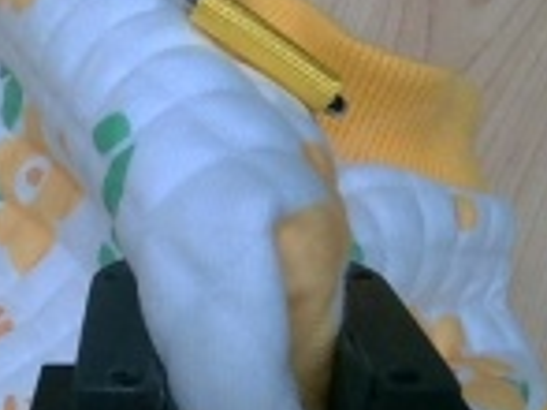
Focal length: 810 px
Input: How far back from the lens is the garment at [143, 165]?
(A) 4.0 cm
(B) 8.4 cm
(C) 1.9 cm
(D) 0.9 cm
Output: B
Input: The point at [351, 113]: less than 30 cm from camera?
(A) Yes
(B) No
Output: A
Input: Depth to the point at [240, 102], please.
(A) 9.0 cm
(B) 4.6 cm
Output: A
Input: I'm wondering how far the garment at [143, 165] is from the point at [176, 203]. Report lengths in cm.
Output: 0.6 cm
